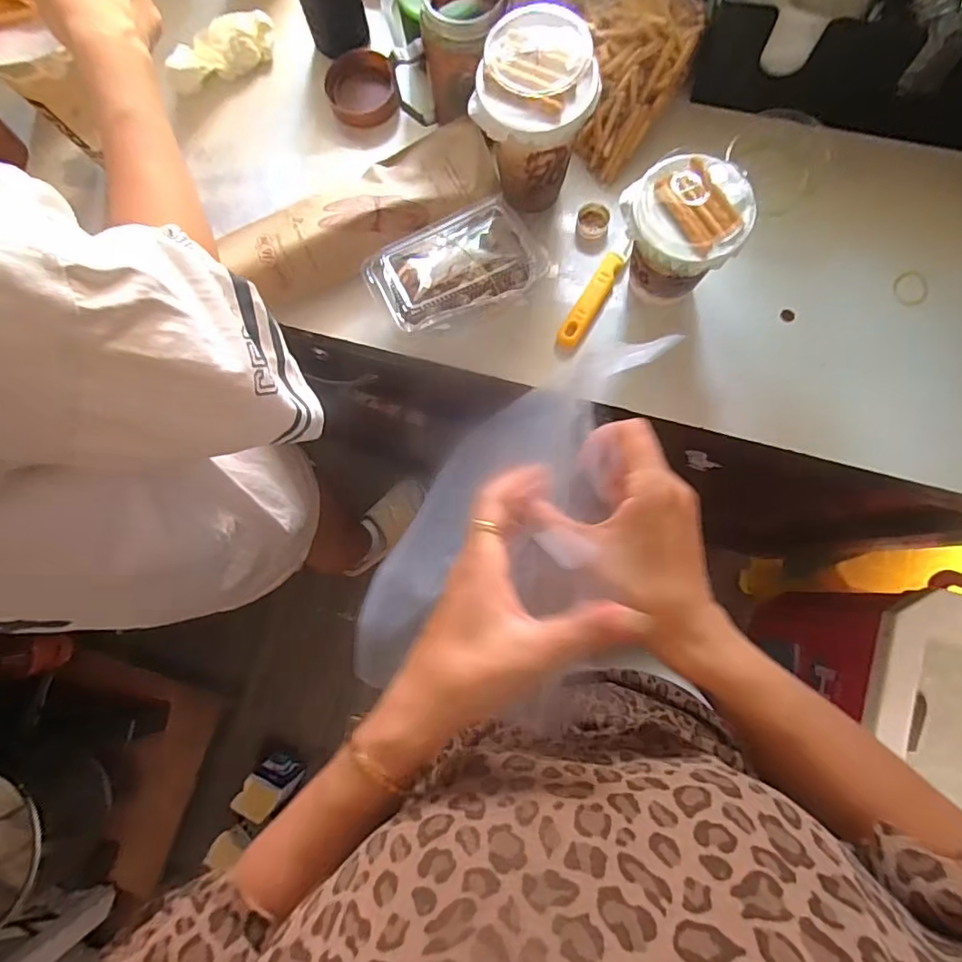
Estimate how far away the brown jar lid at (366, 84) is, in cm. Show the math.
Opposite edges: (361, 48), (361, 129)
Actual size ≈ 8.2 cm
Size in the image = 129 - 48 = 81 px
Focal length ≈ 560 px
Distance from the camera = focal length × actual size / size in the image = 560 × 8.2 / 81 = 56.7 cm
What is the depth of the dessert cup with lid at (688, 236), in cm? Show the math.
Opposite edges: (682, 153), (682, 298)
Actual size ≈ 12.2 cm
Size in the image = 298 - 153 = 145 px
Distance from the camera = focal length × actual size / size in the image = 560 × 12.2 / 145 = 47.1 cm
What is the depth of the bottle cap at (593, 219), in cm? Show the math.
Opposite edges: (593, 202), (593, 241)
Actual size ≈ 3.7 cm
Size in the image = 241 - 202 = 39 px
Distance from the camera = focal length × actual size / size in the image = 560 × 3.7 / 39 = 53.1 cm
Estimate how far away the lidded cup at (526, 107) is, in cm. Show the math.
Opposite edges: (564, 6), (508, 203)
Actual size ≈ 17.1 cm
Size in the image = √((564 - 508)² + (203 - 6)²) = 205 px
Distance from the camera = focal length × actual size / size in the image = 560 × 17.1 / 205 = 46.7 cm
